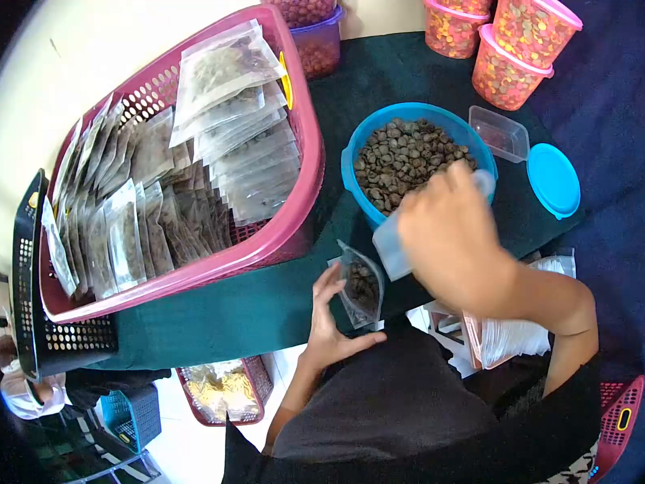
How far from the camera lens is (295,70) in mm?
192

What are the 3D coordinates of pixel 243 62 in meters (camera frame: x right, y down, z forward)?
(-0.100, -0.210, 0.227)

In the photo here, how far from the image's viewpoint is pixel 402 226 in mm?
168

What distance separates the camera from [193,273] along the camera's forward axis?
0.177 m

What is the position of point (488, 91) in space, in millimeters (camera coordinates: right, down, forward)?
(426, -395, 448)

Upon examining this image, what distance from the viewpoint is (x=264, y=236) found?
16.6 centimetres

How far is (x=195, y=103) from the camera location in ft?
0.717

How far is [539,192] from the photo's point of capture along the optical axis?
410mm

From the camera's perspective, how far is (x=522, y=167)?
424 mm

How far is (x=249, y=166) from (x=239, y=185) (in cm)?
4.0

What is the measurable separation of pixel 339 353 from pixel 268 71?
34.4 cm

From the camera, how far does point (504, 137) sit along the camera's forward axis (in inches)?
17.85

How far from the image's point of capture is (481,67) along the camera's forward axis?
1.373 feet

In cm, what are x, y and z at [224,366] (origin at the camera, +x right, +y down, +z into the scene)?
(-45.0, 55.4, 94.6)

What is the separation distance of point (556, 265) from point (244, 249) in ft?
2.330

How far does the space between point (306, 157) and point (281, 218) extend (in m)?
0.047
